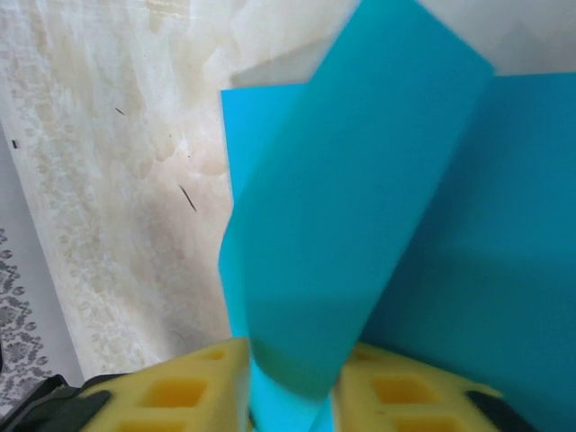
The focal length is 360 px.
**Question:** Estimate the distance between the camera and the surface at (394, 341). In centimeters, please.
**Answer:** 8.3 centimeters

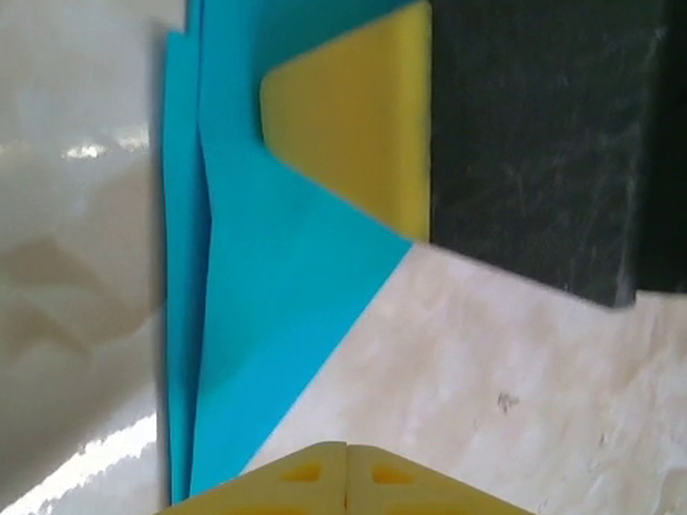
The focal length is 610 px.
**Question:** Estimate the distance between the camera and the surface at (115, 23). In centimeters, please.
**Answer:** 9.5 centimeters

